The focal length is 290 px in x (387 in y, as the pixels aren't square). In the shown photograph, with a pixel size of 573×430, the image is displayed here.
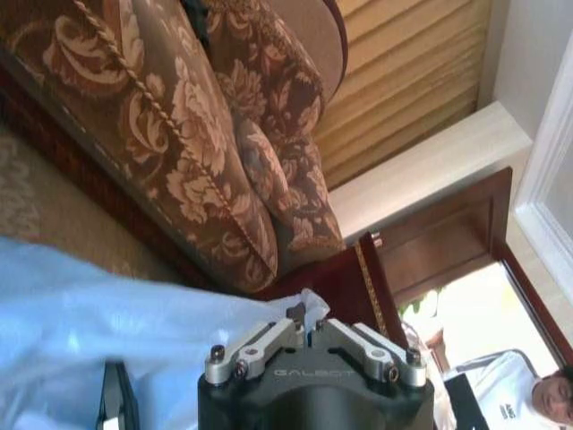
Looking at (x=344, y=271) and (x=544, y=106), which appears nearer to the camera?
(x=344, y=271)

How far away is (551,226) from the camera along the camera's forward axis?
8.539 ft

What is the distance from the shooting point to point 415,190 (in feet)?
8.31

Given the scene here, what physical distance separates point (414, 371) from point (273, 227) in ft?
4.10

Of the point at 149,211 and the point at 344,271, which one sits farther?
the point at 149,211

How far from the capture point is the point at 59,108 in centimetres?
64.5

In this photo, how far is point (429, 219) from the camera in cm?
245.5

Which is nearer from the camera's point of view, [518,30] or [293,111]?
[293,111]

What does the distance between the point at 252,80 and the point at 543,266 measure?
9.171 ft

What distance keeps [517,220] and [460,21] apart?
4.953ft

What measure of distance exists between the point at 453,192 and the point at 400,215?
1.398ft

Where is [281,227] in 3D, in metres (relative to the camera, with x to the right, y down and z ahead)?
(-0.043, 0.032, 1.371)

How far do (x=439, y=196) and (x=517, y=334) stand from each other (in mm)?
1193

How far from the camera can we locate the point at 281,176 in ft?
4.37

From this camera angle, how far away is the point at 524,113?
7.723 ft

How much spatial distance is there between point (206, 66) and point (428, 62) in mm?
2326

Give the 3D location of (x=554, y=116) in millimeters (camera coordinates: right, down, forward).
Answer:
(1944, -557, 2136)

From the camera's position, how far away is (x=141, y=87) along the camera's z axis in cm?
67.1

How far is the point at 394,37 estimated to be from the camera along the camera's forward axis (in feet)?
8.12

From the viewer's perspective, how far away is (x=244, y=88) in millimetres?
1377

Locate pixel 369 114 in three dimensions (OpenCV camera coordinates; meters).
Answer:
(0.794, -0.785, 2.938)

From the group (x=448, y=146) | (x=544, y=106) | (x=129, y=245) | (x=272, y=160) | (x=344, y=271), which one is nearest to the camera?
(x=344, y=271)

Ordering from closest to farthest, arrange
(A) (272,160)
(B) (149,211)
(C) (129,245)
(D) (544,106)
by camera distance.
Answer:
(B) (149,211)
(C) (129,245)
(A) (272,160)
(D) (544,106)
